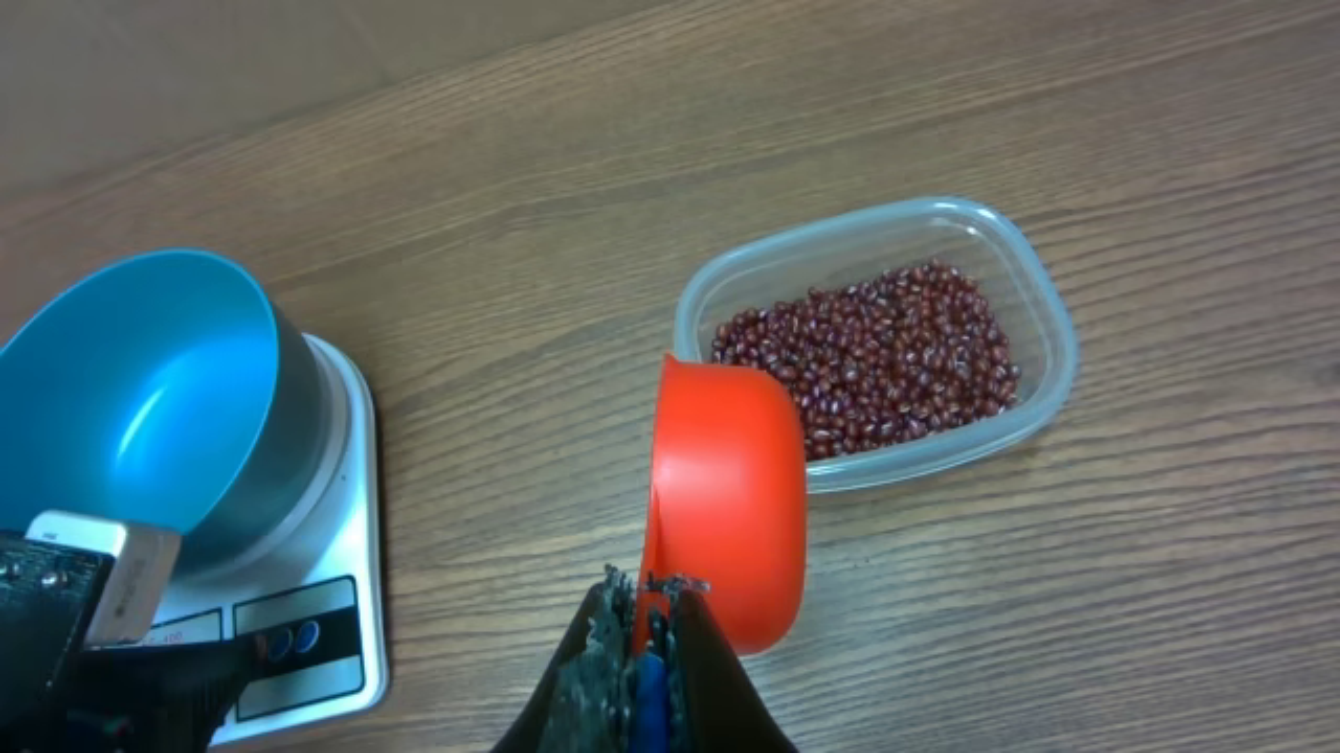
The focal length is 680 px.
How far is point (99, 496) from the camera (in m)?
0.35
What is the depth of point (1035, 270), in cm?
28.4
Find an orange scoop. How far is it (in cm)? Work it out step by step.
Pixel: (727, 442)
Opposite edges: (651, 499), (804, 513)
Size in pixels = √((804 − 651)² + (513 − 499)²) = 154 px
Actual size ≈ 2.7 cm
Depth = focal length × actual size ÷ size in pixels = 680 × 2.7 ÷ 154 = 11.9 cm
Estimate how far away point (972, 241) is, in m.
0.31
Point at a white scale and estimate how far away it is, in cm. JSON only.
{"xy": [296, 592], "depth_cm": 34.0}
